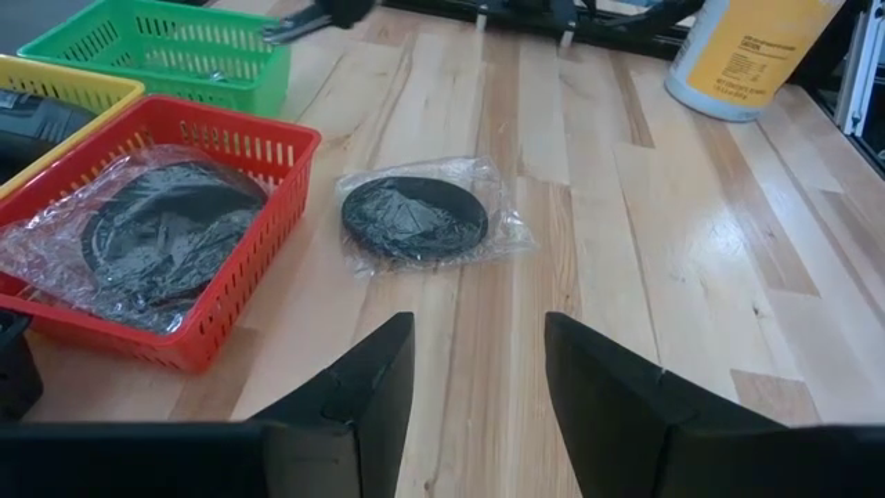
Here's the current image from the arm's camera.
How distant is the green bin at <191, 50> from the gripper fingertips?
about 0.404 meters
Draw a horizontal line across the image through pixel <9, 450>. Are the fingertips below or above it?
above
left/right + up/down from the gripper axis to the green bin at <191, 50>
0.230 meters to the left, then 0.089 meters up
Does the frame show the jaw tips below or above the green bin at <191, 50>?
below
